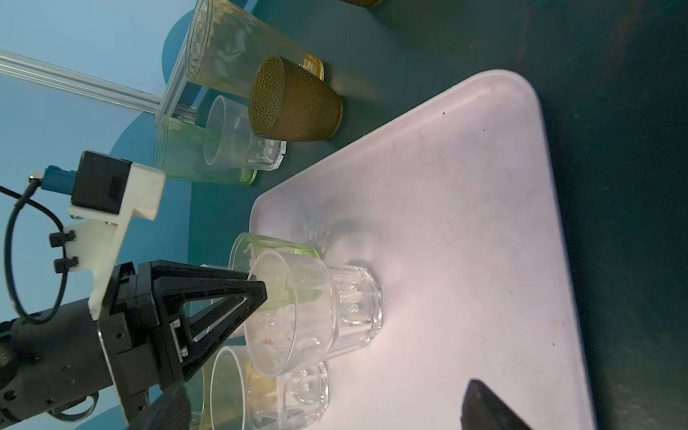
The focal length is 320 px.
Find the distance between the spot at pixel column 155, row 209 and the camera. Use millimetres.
183 mm

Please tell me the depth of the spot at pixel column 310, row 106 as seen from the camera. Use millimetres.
304 mm

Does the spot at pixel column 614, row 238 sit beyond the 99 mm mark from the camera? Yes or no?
Yes

